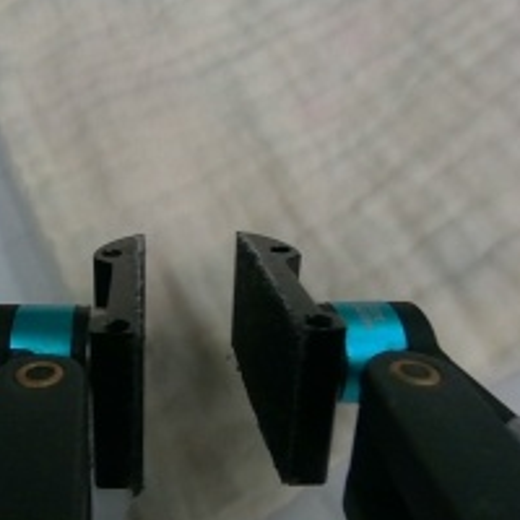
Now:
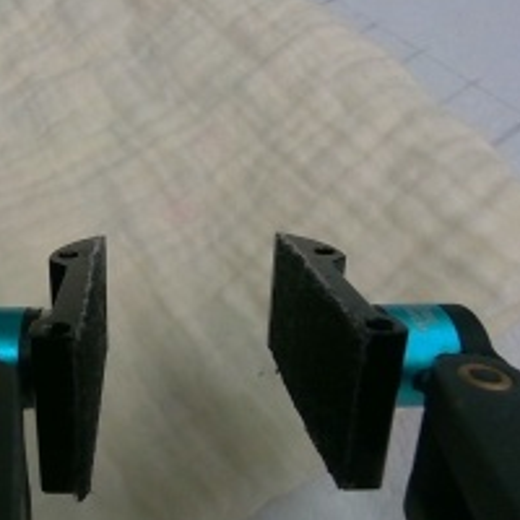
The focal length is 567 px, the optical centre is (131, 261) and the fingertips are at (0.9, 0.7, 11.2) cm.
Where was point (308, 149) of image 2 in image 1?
[472, 51]
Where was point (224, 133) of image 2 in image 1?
[368, 28]
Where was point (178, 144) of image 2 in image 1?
[312, 37]
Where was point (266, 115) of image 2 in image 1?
[422, 10]
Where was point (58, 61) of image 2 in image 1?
out of view
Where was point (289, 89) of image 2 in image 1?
out of view
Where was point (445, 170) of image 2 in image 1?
out of view
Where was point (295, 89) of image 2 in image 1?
out of view
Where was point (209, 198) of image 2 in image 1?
[346, 101]
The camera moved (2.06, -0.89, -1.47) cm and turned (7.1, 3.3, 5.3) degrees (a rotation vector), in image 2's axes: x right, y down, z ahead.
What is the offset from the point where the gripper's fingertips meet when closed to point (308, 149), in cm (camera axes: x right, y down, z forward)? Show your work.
Same point in image 1: (472, 51)
Lens distortion: small
Without the rotation = (472, 51) rotated by (-7.1, -3.3, -5.3) degrees = (401, 106)
Parallax in x = 401 - 308 = 93 px
Pixels from centre = 401 - 131 = 270 px
Depth = (focal length * move right - pixels from centre * move ahead) / parallax = (567 * 2.06 - 270 * (-1.47)) / 93 = (1168.02 - (-396.9)) / 93 = 1564.92 / 93 = 16.8 cm
Right of the camera = (x - centre x) * depth / focal length = (308 - 131) * 16.8 / 567 = 5.2 cm
Down from the camera = (y - centre y) * depth / focal length = (149 - 261) * 16.8 / 567 = -3.3 cm
Offset = (right, down, depth) - fingertips = (5.2, -3.3, 16.8) - (0.9, 0.7, 11.2) = (4.3, -4.0, 5.6) cm
Would the fingertips close on that exact spot? no
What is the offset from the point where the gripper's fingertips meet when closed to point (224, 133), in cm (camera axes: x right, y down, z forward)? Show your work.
Same point in image 1: (368, 28)
Lens distortion: small
Without the rotation = (368, 28) rotated by (-7.1, -3.3, -5.3) degrees = (304, 92)
Parallax in x = 304 - 224 = 80 px
Pixels from centre = 304 - 131 = 173 px
Depth = (focal length * move right - pixels from centre * move ahead) / parallax = (567 * 2.06 - 173 * (-1.47)) / 80 = (1168.02 - (-254.31)) / 80 = 1422.33 / 80 = 17.8 cm
Right of the camera = (x - centre x) * depth / focal length = (224 - 131) * 17.8 / 567 = 2.9 cm
Down from the camera = (y - centre y) * depth / focal length = (133 - 261) * 17.8 / 567 = -4.0 cm
Offset = (right, down, depth) - fingertips = (2.9, -4.0, 17.8) - (0.9, 0.7, 11.2) = (2.0, -4.7, 6.6) cm
Would the fingertips close on that exact spot? no
